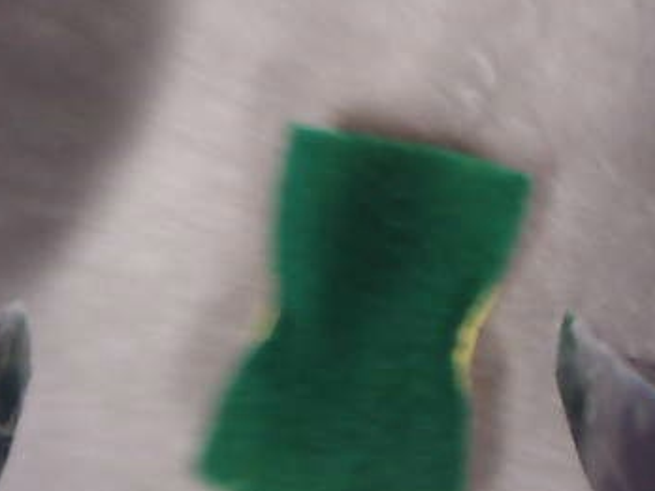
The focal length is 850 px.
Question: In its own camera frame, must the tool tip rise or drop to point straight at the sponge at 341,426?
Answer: down

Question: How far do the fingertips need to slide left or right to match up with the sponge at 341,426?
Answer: 1.2cm right

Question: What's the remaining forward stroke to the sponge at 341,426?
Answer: 5.7cm

